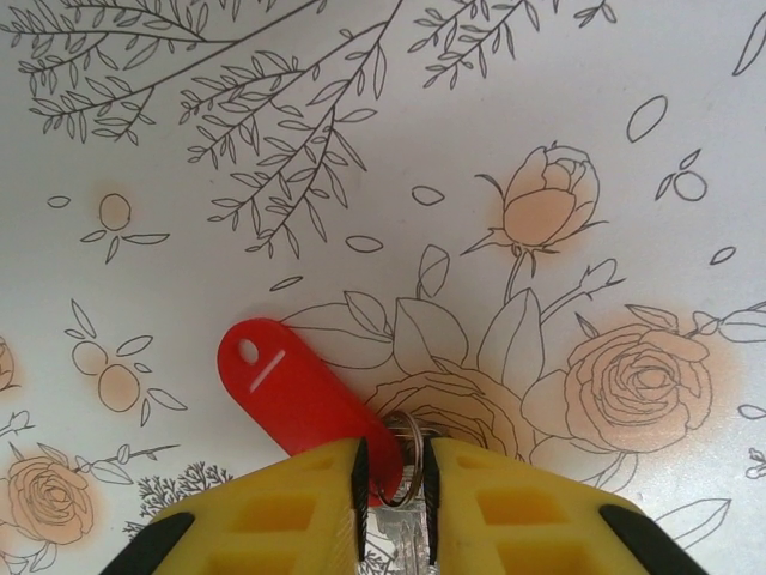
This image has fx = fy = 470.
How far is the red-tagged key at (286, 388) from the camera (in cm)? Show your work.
Actual size ≈ 5.0 cm
Opposite edges: (228, 330), (393, 494)
Size in the image = √((393 - 228)² + (494 - 330)²) = 233 px
Distance = focal length × actual size / size in the image = 470 × 5.0 / 233 = 10.1 cm
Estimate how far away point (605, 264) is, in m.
0.09
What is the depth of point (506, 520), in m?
0.07
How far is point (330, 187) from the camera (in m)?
0.09
